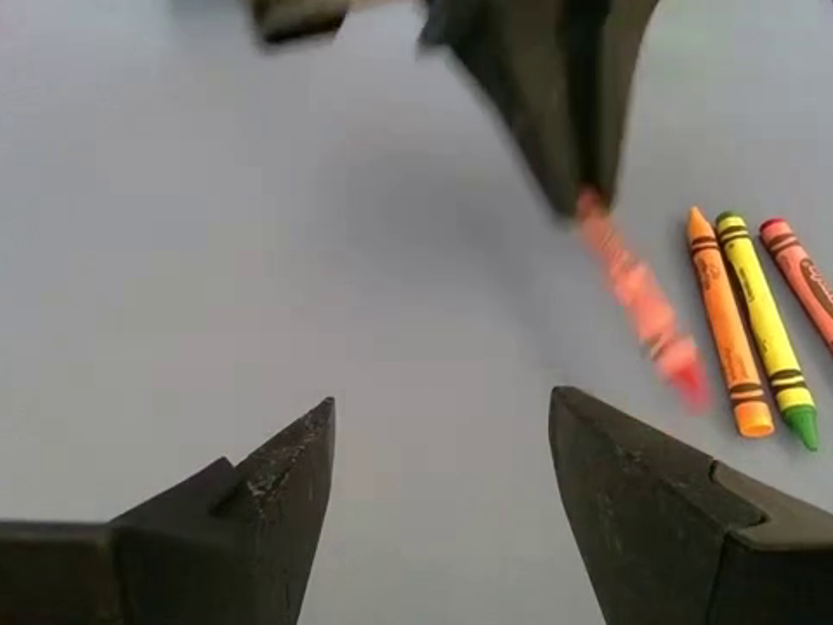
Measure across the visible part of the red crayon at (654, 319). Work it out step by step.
Actual size ≈ 7.5 cm
Edge pixels: (579, 198), (706, 404)
Apparent size = √((706 - 579)² + (404 - 198)²) = 242 px
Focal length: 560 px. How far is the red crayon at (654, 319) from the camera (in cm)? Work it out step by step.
Depth = focal length × actual size / apparent size = 560 × 7.5 / 242 = 17.4 cm
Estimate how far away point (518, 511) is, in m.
0.156
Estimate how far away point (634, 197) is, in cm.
22.6
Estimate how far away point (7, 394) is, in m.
0.189
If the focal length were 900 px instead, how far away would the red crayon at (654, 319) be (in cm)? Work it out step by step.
Depth = focal length × actual size / apparent size = 900 × 7.5 / 242 = 27.9 cm
